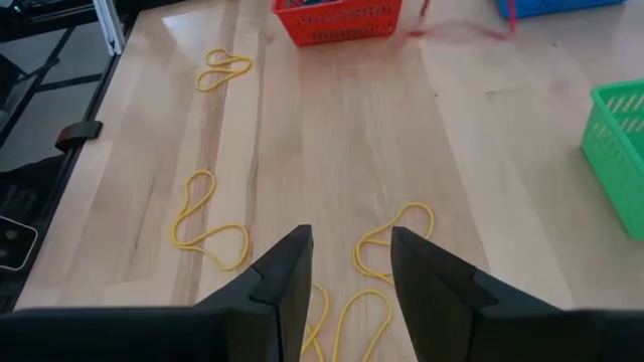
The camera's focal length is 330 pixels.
To place the green basket @ (614, 135) at the red basket @ (349, 19), which direction across the image would it travel, left or right? -> Left.
In screen terms, is the green basket @ (614, 135) up or down from the red basket @ (349, 19)? -> Down.
Relative to the camera, is the green basket @ (614, 135) closer or farther than the red basket @ (349, 19)? -> Closer.
